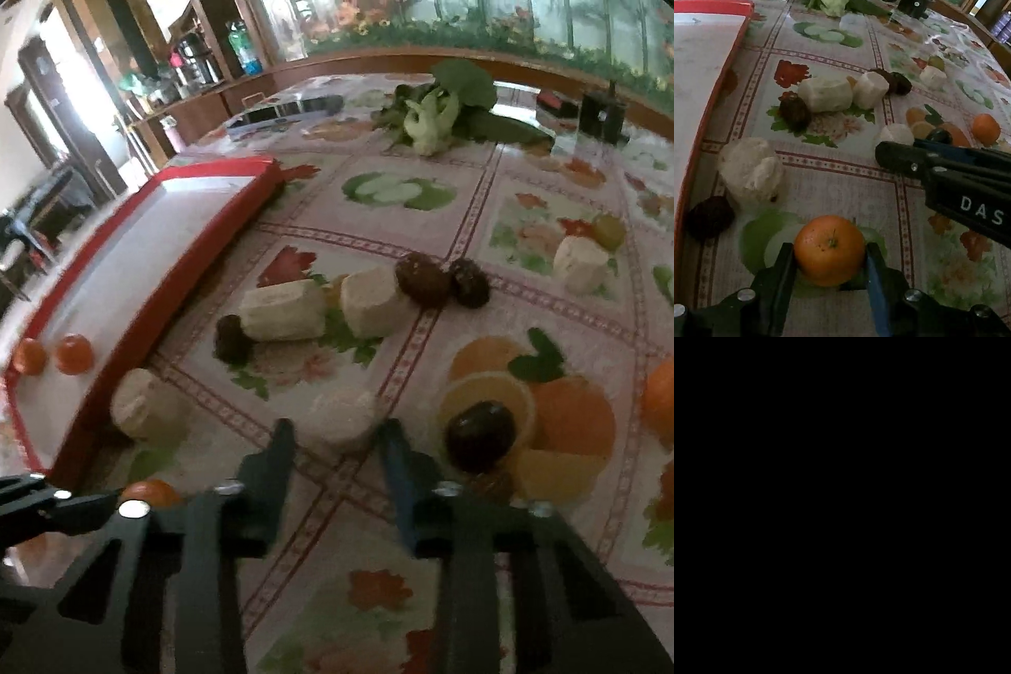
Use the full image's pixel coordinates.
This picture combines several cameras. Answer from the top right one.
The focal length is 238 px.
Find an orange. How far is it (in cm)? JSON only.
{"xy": [829, 249], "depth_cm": 10.0}
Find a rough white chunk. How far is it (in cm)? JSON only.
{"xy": [751, 173], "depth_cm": 11.0}
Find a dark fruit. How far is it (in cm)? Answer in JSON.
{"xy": [711, 216], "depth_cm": 10.8}
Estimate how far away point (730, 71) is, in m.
0.17
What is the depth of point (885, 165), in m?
0.16
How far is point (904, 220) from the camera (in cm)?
15.7
